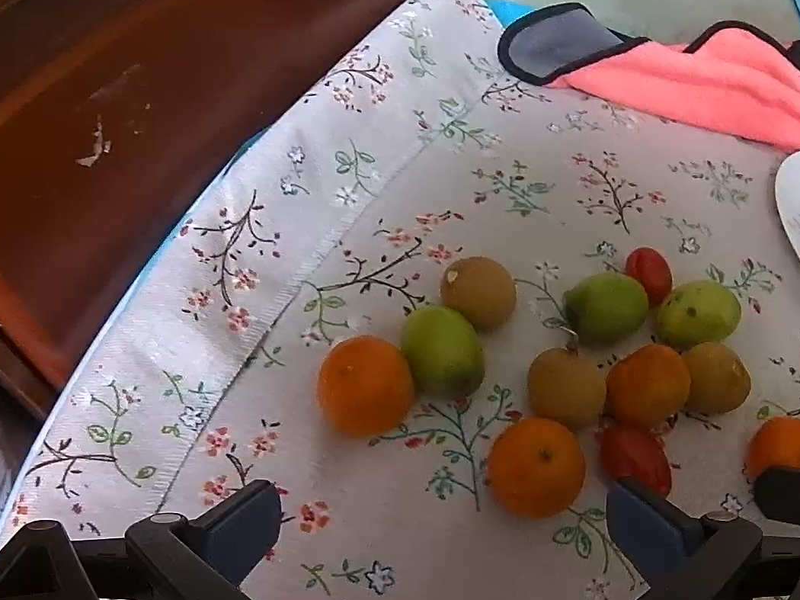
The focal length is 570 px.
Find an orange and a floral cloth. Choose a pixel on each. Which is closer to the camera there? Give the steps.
Orange: pixel (536, 463), depth ≈ 17.2 cm
Floral cloth: pixel (417, 158), depth ≈ 28.4 cm
Comparison: 17.2 < 28.4
Closer: orange
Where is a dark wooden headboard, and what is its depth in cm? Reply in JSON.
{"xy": [57, 65], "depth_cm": 13.0}
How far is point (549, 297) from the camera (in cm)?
23.5
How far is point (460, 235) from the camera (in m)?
0.252
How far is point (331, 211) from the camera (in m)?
0.254
